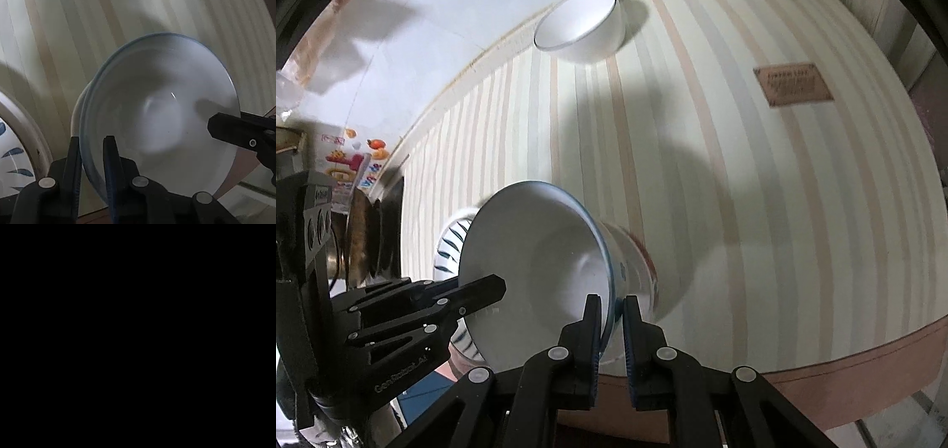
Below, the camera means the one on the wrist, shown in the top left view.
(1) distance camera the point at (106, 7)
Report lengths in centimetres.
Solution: About 21.1 centimetres.
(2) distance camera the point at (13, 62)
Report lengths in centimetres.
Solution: About 17.7 centimetres.
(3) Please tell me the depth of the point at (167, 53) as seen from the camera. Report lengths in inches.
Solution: About 5.0 inches.
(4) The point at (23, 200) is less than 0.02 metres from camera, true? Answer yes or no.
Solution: No.
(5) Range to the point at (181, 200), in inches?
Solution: About 2.8 inches.
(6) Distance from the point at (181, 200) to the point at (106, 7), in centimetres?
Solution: About 21.1 centimetres.
